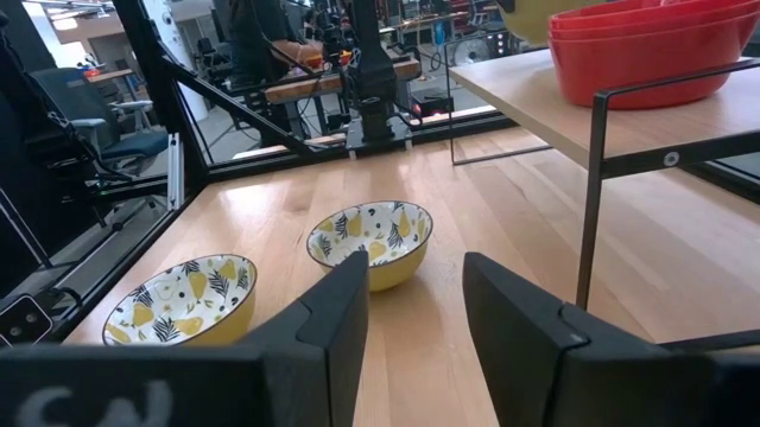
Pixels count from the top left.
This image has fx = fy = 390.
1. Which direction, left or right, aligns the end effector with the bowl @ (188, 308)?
left
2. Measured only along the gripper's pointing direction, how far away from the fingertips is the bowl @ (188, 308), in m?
0.214
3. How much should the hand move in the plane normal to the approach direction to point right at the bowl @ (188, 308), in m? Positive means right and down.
-0.193, 0.155
